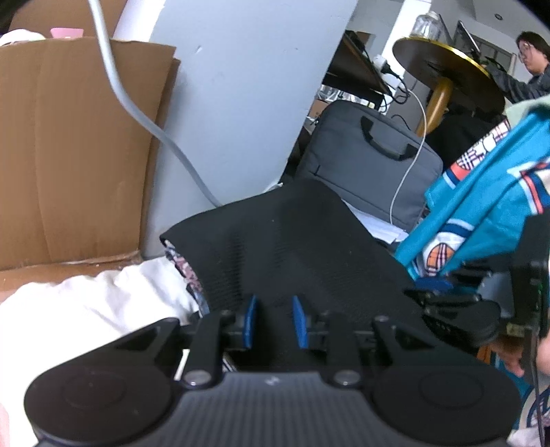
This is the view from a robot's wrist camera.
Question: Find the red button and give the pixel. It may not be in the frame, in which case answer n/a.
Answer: n/a

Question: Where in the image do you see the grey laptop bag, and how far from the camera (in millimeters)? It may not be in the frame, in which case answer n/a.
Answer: (371, 162), 636 millimeters

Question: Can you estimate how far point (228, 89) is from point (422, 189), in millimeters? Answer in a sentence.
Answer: Measured point to point, point (422, 189) and point (228, 89) are 623 millimeters apart.

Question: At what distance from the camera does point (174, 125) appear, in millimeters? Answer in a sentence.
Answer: Point (174, 125) lies at roughly 207 millimeters from the camera.

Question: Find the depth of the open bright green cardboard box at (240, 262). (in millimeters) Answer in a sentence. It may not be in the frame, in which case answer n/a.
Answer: n/a

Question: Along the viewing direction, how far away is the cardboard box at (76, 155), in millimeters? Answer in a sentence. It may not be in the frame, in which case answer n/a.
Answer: As far as I can tell, the cardboard box at (76, 155) is 155 millimeters from the camera.

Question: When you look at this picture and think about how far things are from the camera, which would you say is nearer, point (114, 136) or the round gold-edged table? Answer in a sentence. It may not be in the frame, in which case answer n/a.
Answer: Of point (114, 136) and the round gold-edged table, the one in front from the camera's view is point (114, 136).

